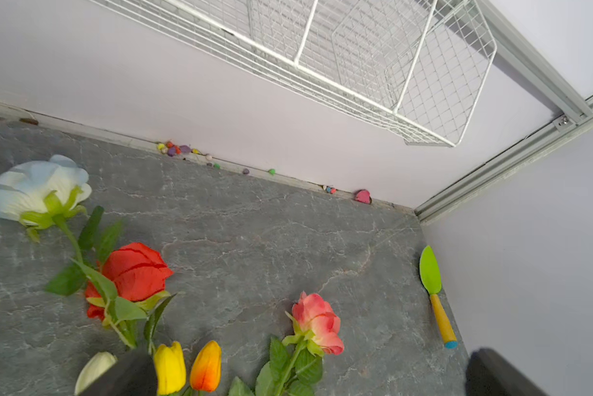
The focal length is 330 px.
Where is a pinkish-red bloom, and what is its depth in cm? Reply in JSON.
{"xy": [312, 311], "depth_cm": 44.7}
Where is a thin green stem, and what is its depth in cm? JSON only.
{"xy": [286, 374], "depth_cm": 41.5}
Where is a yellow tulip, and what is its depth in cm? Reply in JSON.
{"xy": [170, 358], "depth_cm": 33.3}
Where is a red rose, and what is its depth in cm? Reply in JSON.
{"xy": [137, 271], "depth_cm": 34.2}
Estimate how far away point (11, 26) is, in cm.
34.4
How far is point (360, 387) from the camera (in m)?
0.489
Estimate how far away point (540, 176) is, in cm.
68.2
